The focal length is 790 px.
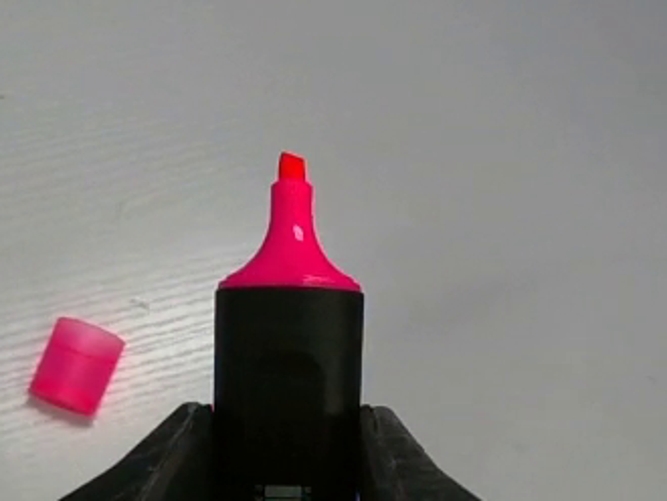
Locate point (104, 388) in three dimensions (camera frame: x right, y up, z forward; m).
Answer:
(-0.085, -0.051, 0.286)

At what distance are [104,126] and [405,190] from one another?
141 millimetres

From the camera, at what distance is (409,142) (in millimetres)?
397

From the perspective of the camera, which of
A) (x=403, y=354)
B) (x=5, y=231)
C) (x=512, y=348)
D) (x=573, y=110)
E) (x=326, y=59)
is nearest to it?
(x=5, y=231)

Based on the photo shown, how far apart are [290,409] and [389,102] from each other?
28.9 centimetres

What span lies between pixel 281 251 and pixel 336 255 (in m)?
0.211

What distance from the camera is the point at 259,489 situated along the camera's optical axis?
0.109 meters

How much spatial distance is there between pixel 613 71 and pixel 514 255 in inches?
6.00

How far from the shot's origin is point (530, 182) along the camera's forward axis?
1.360 feet

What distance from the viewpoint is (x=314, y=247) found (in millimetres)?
147

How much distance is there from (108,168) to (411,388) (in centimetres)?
15.9

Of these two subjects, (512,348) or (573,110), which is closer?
(512,348)

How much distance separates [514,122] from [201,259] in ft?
0.633

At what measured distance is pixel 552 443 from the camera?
13.98 inches

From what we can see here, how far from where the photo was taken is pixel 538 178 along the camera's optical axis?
1.371 ft

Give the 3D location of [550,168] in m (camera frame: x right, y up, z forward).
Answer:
(0.114, 0.042, 0.424)

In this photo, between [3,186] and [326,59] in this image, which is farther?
[326,59]

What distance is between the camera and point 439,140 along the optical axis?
404 millimetres

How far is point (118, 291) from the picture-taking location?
312 millimetres

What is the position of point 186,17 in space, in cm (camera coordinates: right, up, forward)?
(-6.8, 10.8, 37.9)

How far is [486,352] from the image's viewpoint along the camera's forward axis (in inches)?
14.27

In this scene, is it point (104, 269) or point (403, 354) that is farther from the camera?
point (403, 354)

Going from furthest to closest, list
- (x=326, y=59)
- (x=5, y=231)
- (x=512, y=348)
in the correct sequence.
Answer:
(x=326, y=59), (x=512, y=348), (x=5, y=231)
